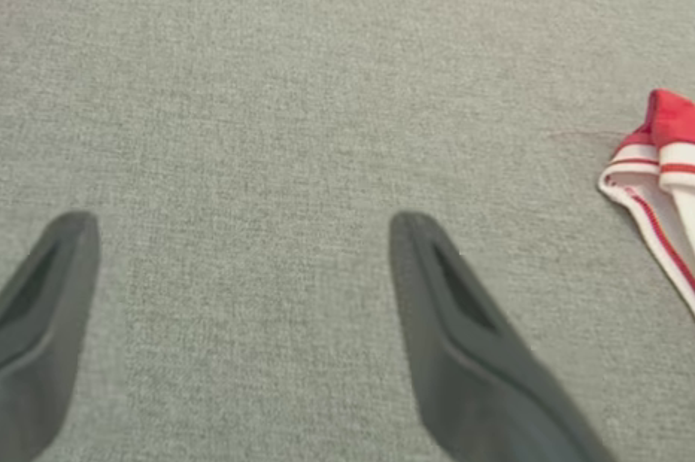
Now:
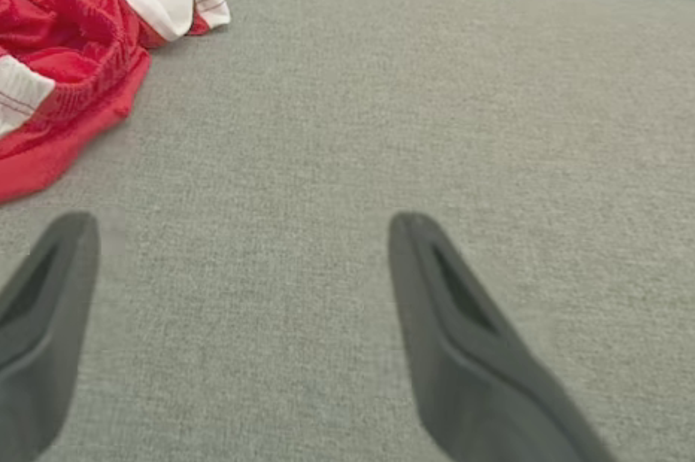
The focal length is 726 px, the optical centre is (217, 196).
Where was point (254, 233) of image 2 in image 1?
[100, 178]
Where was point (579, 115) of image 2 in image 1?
[490, 47]
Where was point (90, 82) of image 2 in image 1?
out of view
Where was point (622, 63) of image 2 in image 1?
out of view
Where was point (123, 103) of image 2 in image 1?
out of view
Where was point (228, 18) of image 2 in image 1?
out of view
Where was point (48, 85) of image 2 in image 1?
out of view
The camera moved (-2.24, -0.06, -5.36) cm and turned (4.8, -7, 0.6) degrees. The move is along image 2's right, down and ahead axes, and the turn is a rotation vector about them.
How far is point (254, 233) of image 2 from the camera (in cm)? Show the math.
Match in image 1: (100, 178)
Lens distortion: small
With the camera's turn undone = (100, 178) rotated by (-4.8, 7, -0.6) degrees = (190, 240)
Parallax in x = 190 - 254 = -64 px
Pixels from centre = 190 - 217 = -27 px
Depth = (focal length * move right - pixels from centre * move ahead) / parallax = (726 * (-2.24) - (-27) * (-5.36)) / (-64) = (-1626.24 - 144.72) / (-64) = -1770.96 / (-64) = 27.7 cm
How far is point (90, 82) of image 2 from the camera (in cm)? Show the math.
Match in image 1: out of view, so can't triangulate
Depth ~ 29.4 cm
